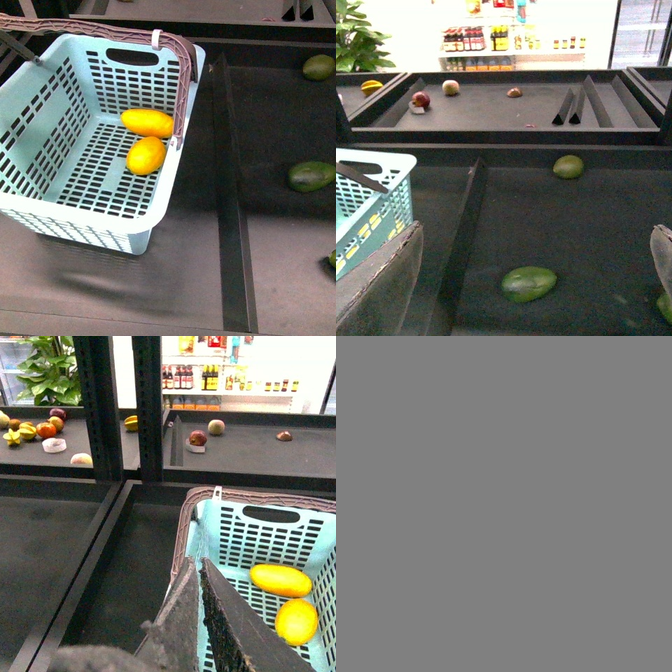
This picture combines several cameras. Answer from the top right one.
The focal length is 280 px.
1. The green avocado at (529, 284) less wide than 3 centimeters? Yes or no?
no
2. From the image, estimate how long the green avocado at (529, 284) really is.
10.0 centimeters
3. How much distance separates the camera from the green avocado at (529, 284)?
49.6 centimeters
